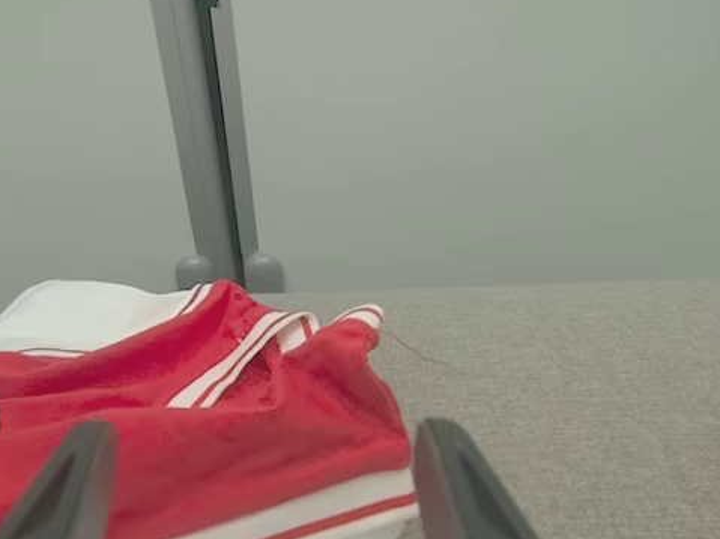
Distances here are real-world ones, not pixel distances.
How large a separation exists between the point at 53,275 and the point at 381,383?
0.648 metres

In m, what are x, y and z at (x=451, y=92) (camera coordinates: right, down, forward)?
(0.074, -0.151, 0.687)

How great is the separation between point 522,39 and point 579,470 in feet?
1.532

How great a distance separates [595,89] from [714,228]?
180 millimetres

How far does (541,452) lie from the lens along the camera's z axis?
0.964ft

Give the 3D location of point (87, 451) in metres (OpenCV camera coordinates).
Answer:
(-0.036, 0.024, 0.091)

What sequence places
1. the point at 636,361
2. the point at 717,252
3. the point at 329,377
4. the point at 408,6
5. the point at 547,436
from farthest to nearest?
the point at 717,252 → the point at 408,6 → the point at 636,361 → the point at 547,436 → the point at 329,377

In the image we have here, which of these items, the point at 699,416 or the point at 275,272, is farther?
the point at 275,272

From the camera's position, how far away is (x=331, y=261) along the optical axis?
76.3 cm

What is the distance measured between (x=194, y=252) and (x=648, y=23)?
0.450 meters

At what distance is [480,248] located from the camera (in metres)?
0.754

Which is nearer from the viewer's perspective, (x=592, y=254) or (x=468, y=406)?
(x=468, y=406)

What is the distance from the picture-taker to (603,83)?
0.683 metres

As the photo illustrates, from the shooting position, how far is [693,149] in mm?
708

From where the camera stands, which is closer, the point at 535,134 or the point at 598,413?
the point at 598,413

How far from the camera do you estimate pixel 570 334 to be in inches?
14.98

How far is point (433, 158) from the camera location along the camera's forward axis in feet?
2.340

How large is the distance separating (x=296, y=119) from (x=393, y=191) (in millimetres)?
112

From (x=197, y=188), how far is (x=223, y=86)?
0.105m

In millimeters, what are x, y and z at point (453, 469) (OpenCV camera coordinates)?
(12, 26, 95)

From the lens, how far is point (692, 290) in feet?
1.387

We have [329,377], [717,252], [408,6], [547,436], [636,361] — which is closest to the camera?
[329,377]

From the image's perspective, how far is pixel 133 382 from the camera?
0.321m
